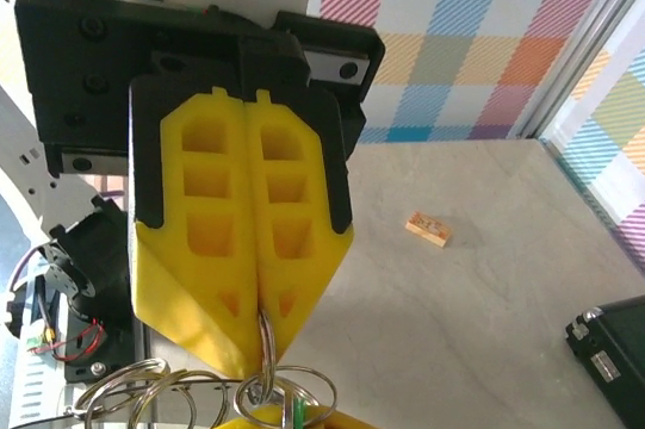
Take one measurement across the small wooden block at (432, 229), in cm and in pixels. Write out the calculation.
Real size ≈ 6.3 cm
Edges: (410, 218), (450, 239)
Size in pixels = √((450 - 410)² + (239 - 218)²) = 45 px
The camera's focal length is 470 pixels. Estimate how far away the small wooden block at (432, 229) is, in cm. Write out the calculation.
Depth = focal length × real size / size in pixels = 470 × 6.3 / 45 = 65.8 cm
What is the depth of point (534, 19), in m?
0.729
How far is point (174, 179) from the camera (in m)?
0.099
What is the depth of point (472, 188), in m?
0.757
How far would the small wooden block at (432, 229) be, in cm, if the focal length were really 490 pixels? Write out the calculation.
Depth = focal length × real size / size in pixels = 490 × 6.3 / 45 = 68.6 cm
